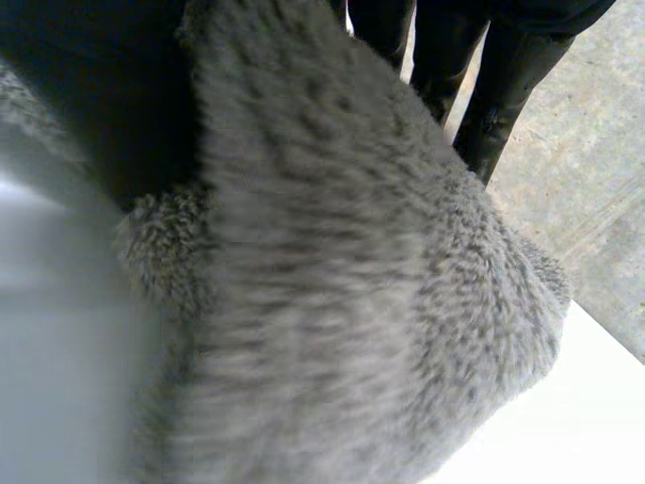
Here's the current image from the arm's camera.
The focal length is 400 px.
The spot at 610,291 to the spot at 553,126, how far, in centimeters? 25.3 centimeters
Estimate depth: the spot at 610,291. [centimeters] 54.0 centimeters
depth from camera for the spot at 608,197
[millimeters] 547 millimeters
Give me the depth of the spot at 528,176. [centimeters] 61.3 centimeters
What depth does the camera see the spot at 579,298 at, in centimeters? 56.0 centimeters
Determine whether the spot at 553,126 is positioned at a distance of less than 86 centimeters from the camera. yes
